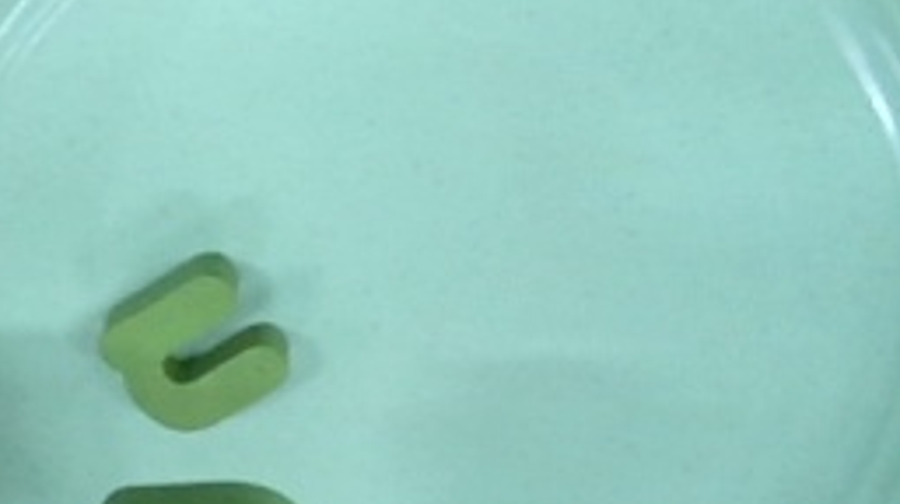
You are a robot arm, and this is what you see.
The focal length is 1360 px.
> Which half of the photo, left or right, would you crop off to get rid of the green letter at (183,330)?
Left
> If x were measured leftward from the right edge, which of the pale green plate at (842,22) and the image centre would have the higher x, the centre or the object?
The centre
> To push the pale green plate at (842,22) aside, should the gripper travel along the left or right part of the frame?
Right
